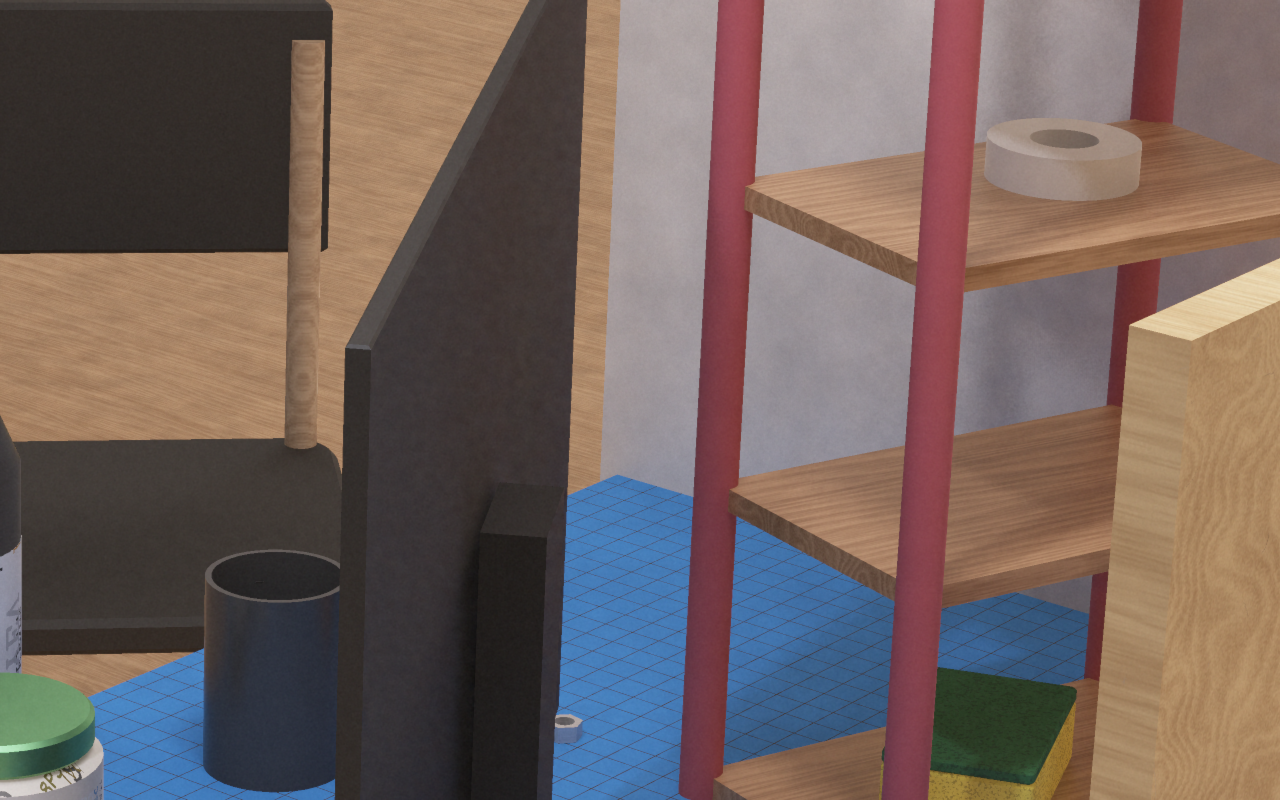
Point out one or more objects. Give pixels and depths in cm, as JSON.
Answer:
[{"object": "nut", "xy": [567, 729], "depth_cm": 215.4}]

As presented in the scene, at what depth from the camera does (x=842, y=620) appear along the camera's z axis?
91.51 inches

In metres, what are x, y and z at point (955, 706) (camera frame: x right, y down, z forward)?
(0.149, 0.145, 2.097)

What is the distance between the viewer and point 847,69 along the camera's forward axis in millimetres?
2357

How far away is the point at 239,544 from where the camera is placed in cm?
359.6

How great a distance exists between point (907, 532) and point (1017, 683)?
23.0 centimetres

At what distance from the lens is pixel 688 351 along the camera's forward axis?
2.468m

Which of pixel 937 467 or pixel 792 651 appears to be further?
pixel 792 651

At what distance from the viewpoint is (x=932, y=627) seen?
6.350ft

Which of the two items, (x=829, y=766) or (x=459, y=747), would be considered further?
(x=829, y=766)

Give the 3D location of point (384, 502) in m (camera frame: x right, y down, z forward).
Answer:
(-0.080, 0.032, 1.388)

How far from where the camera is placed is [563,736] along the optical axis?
2155 mm

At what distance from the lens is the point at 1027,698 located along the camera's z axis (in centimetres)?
211.1

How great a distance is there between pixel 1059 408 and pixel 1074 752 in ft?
0.812

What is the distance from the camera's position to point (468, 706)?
65.20 inches

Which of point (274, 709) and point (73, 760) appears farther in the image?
point (274, 709)

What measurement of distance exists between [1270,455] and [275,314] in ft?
14.458

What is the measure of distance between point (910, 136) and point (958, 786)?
441 mm
